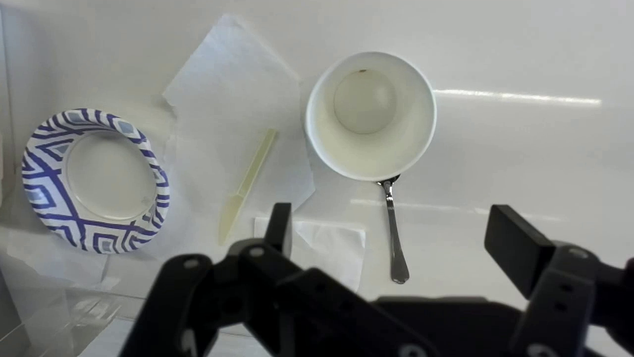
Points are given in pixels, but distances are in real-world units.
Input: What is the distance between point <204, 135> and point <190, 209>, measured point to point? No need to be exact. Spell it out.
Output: nine centimetres
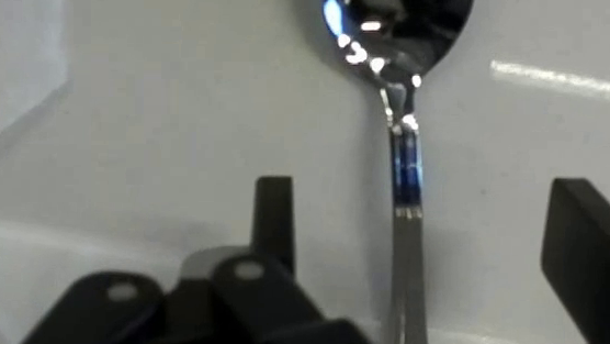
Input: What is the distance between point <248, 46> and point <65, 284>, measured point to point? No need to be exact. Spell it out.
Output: seven centimetres
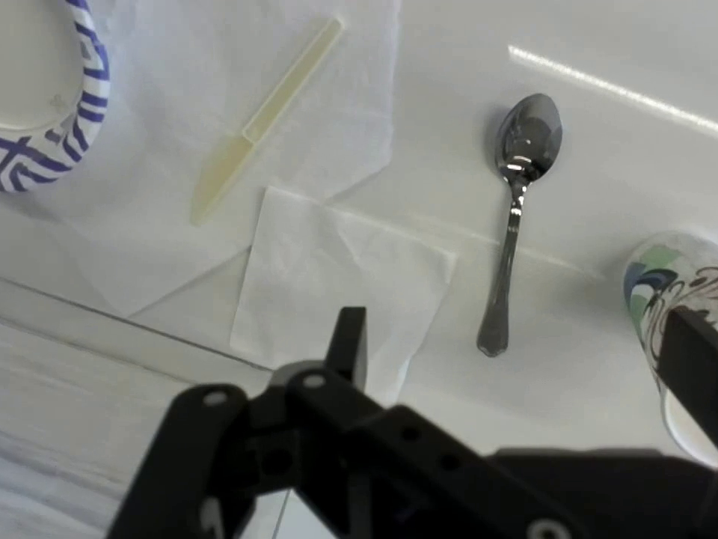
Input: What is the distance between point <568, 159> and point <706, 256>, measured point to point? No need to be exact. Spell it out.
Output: nine centimetres
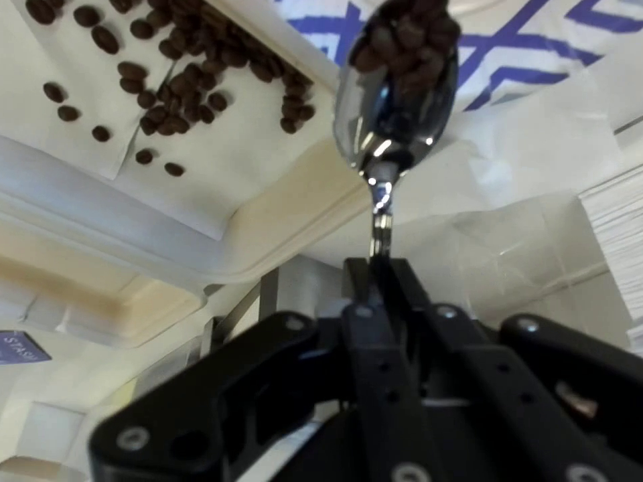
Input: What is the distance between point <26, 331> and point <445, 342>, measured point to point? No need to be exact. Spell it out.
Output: forty-four centimetres
